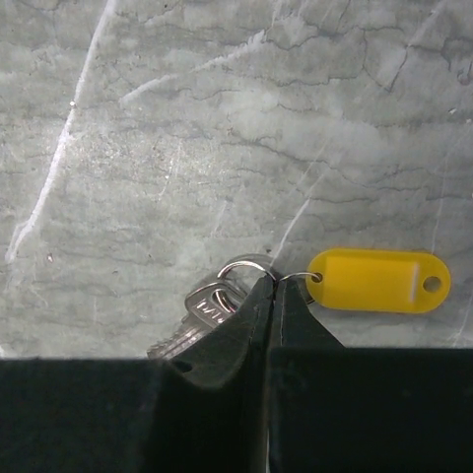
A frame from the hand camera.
Can u tell how long the yellow tag seen at (375, 280) is

close to 0.049 m

